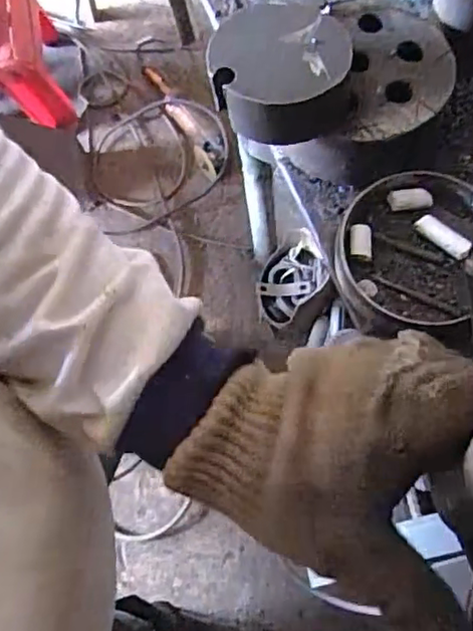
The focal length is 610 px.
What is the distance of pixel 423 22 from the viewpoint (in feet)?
1.12

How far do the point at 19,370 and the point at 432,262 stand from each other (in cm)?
21.7

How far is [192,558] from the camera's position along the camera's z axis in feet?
3.77

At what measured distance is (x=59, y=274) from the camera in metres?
0.26

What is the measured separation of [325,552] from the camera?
254mm

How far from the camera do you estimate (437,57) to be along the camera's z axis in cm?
32.8

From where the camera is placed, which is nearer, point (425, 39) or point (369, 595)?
point (369, 595)

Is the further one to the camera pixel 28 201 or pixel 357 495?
pixel 28 201

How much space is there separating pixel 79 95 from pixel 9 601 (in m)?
1.45

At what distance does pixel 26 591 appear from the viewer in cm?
23.8

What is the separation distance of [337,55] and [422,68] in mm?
64

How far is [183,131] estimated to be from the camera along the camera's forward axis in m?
1.42

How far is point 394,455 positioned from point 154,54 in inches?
59.54

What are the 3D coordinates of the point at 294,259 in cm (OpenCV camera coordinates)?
(11.7, -11.3, 121.4)

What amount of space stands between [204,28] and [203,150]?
0.50 m

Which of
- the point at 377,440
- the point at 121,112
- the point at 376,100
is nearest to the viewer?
the point at 377,440

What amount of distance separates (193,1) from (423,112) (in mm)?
1443

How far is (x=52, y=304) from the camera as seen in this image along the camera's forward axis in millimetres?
260

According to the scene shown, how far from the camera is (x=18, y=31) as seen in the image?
1.45 m

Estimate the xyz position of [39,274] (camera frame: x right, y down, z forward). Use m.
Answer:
(-0.081, -0.018, 0.262)

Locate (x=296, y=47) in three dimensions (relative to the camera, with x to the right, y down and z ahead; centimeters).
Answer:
(3.1, -13.7, 29.9)

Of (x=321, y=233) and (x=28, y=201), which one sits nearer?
(x=28, y=201)

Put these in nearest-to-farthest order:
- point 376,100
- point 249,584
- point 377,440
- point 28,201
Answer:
point 377,440 < point 28,201 < point 376,100 < point 249,584
